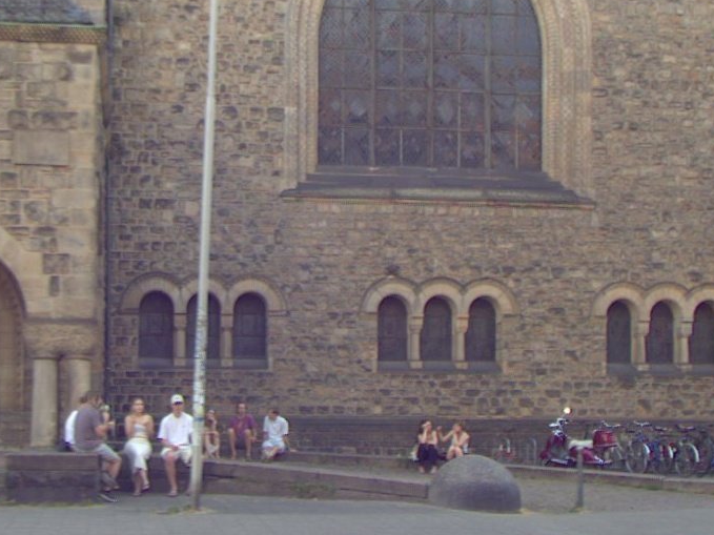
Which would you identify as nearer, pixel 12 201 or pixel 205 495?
pixel 205 495

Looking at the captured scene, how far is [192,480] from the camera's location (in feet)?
43.3

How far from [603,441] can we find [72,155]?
1201cm

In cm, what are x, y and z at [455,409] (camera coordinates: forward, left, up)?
(2343, -216, -305)

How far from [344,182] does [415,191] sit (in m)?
1.63

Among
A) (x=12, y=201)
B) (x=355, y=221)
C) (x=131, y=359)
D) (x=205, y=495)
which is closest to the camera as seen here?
(x=205, y=495)

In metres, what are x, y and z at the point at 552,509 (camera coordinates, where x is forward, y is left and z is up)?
(14.22, -2.61, -3.16)

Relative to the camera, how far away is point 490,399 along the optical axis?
23.7 m

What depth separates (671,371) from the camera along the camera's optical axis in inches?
978

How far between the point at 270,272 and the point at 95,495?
10.2 m

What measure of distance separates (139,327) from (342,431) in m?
5.02

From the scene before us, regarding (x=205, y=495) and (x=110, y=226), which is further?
(x=110, y=226)

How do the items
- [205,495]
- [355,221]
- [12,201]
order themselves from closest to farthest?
[205,495] < [12,201] < [355,221]

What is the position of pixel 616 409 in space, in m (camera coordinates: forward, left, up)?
(24.37, -5.82, -3.13)

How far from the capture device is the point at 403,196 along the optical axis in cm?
2383

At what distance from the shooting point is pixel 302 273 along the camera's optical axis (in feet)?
75.8

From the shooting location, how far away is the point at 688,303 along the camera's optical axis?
25632 mm

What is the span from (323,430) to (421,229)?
16.0 feet

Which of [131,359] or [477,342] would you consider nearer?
[131,359]

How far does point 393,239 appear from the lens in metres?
23.7

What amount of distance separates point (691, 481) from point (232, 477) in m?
8.87

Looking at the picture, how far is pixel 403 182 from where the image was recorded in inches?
942

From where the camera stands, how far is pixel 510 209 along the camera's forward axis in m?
24.4
